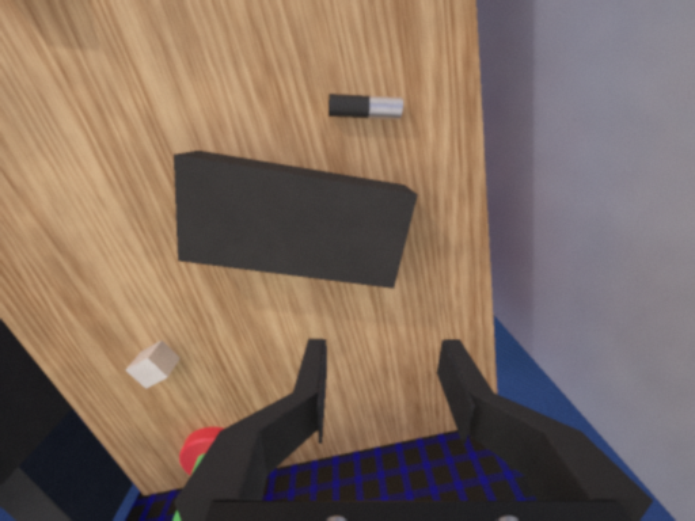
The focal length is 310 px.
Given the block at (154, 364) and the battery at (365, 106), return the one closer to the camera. The battery.
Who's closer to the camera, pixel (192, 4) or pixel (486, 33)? Pixel (192, 4).
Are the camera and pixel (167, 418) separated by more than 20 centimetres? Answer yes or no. Yes.
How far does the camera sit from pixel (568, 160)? About 36.8 centimetres.
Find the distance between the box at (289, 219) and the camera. About 26.9 centimetres.
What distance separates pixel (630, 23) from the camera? About 26.1 centimetres.
